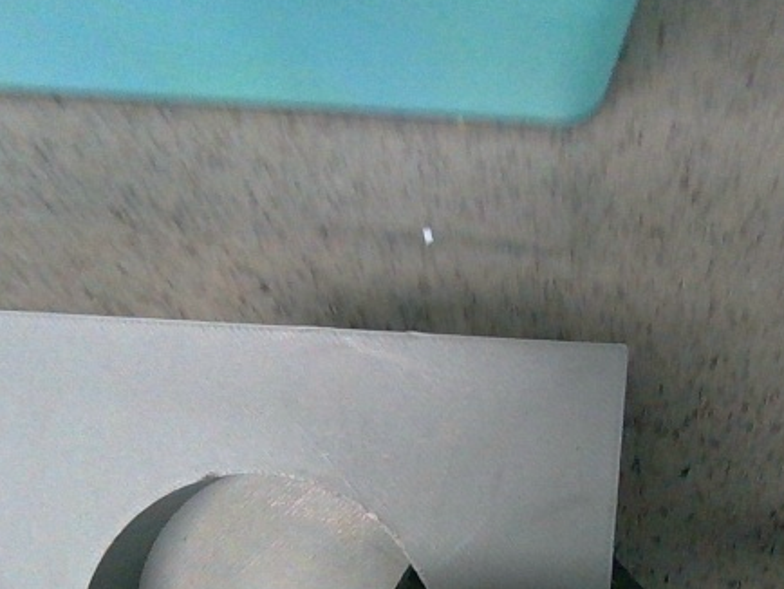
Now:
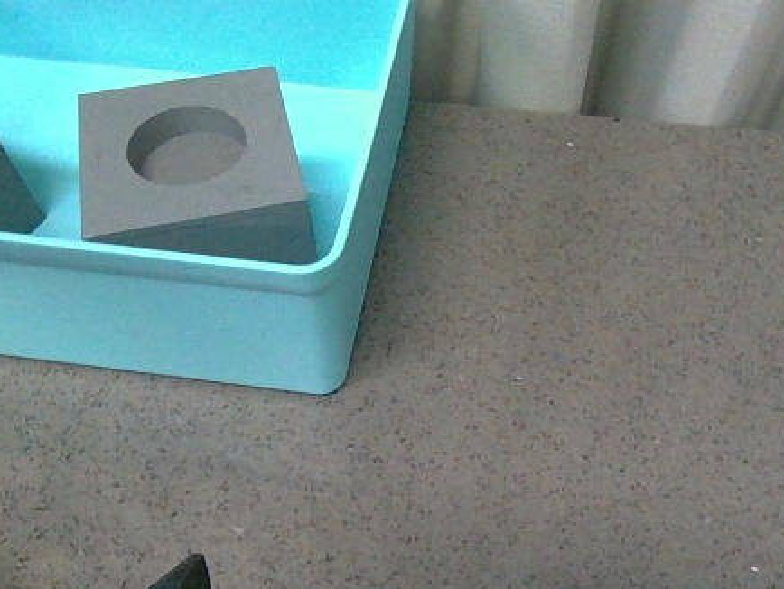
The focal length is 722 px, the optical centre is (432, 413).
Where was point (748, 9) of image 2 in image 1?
out of view
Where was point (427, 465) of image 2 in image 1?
[737, 238]
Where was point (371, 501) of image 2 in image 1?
[650, 301]
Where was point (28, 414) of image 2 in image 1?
[124, 185]
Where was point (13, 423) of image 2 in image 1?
[107, 201]
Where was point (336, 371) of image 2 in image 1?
[594, 84]
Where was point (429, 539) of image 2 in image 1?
[745, 360]
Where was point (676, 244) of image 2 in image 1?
out of view
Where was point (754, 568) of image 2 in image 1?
out of view
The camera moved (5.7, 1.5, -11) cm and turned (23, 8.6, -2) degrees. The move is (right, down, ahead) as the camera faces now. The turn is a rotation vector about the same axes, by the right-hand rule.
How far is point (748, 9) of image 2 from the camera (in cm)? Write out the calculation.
In image 1: out of view, so can't triangulate
Depth ≈ 39.4 cm
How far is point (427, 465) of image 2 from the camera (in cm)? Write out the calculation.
In image 1: (737, 238)
Lens distortion: small
With the camera's turn undone = (737, 238) rotated by (-23, -8.6, 2) degrees = (613, 542)
Disparity in x = 613 − 427 = 186 px
Pixels from centre = 613 − 432 = 181 px
Depth = (focal length × move right − pixels from centre × move ahead) ÷ disparity = (722 × 5.7 − 181 × (-11)) ÷ 186 = (4115.4 − (-1991)) ÷ 186 = 6106.4 ÷ 186 = 32.8 cm
